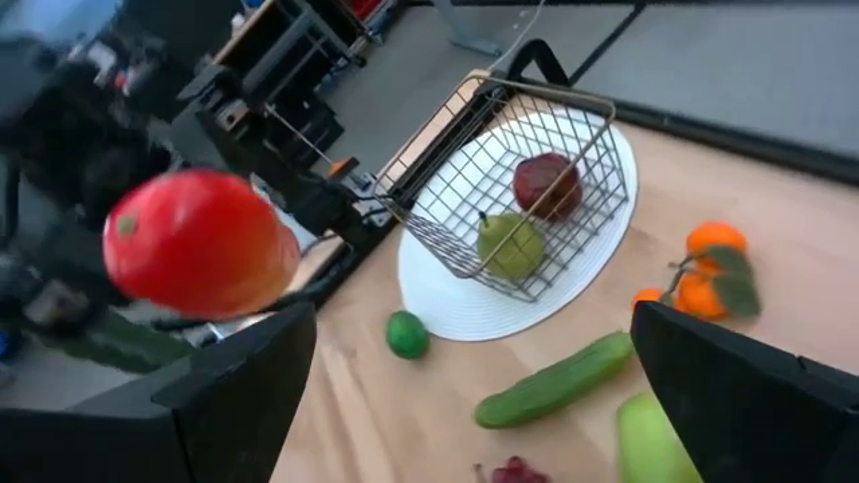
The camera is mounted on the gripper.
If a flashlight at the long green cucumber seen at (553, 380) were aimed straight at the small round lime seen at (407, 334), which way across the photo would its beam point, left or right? left
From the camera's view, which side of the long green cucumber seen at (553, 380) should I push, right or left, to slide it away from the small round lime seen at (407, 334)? left
